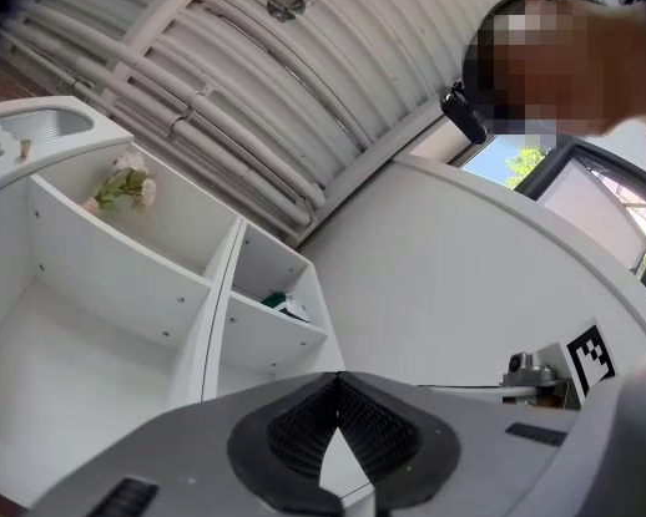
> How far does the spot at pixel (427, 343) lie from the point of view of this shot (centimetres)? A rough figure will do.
Maybe 58 centimetres.
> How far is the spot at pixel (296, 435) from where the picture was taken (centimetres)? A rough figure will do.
Depth: 6 centimetres.
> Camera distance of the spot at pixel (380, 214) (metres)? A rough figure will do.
It's roughly 1.16 metres from the lens.
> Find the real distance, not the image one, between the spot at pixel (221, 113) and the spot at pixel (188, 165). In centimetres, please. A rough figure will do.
35 centimetres
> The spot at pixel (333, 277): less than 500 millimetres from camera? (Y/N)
N.
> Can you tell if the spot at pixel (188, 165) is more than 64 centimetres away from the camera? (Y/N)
Y.
